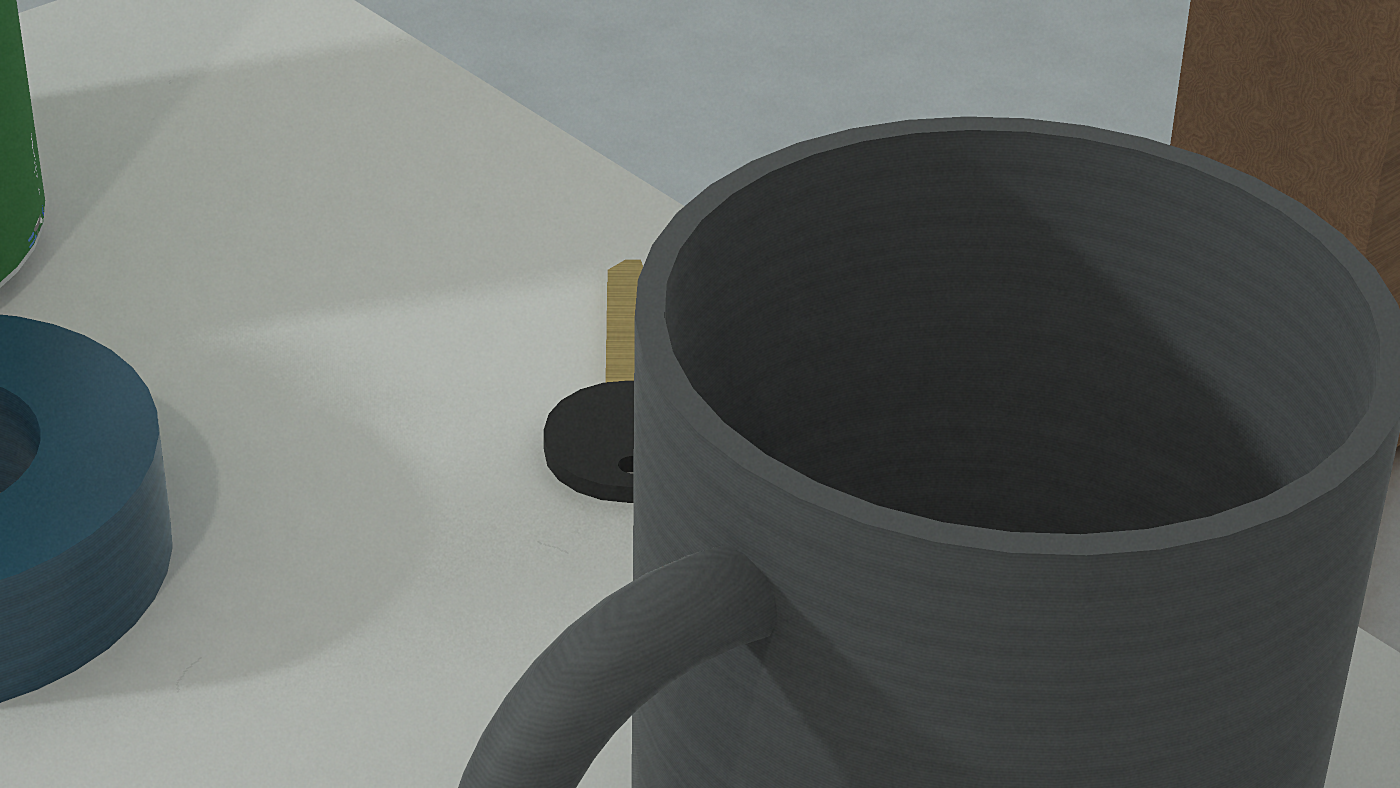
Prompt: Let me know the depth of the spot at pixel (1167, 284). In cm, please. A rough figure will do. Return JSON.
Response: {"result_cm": 31}

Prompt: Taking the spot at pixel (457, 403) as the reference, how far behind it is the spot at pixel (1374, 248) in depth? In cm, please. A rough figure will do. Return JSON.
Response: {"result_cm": 134}

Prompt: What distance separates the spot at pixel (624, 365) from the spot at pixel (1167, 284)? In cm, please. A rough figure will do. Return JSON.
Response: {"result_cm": 11}

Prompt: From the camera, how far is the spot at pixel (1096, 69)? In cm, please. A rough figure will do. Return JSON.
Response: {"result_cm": 234}

